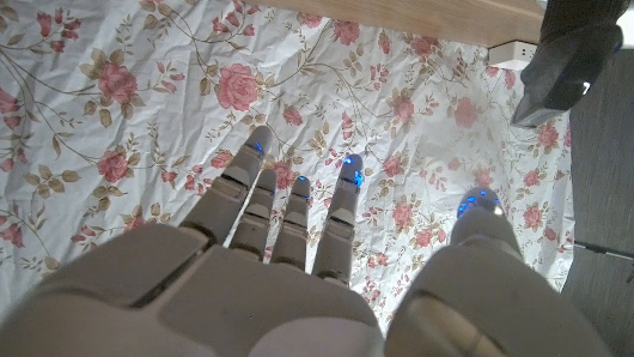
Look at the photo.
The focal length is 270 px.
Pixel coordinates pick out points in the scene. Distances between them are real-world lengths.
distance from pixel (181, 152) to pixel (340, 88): 34 cm
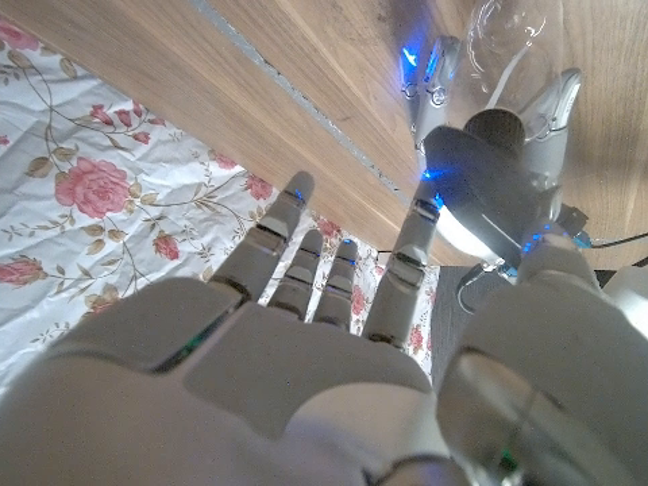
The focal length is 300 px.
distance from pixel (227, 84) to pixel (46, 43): 23 cm
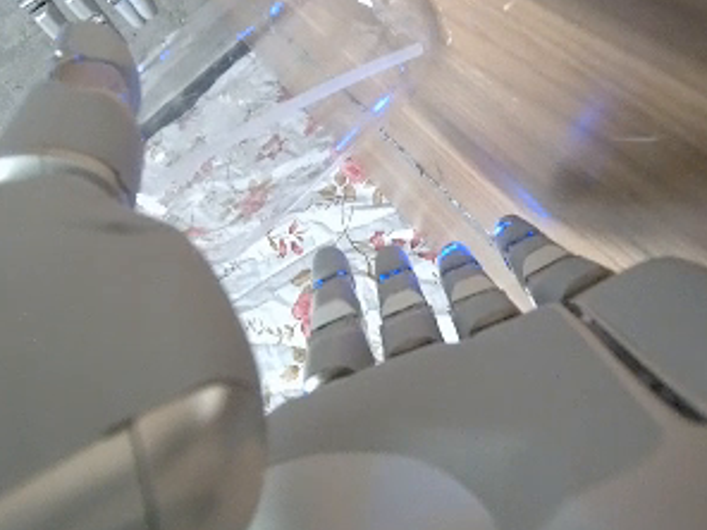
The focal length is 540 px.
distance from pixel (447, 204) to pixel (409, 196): 13 cm
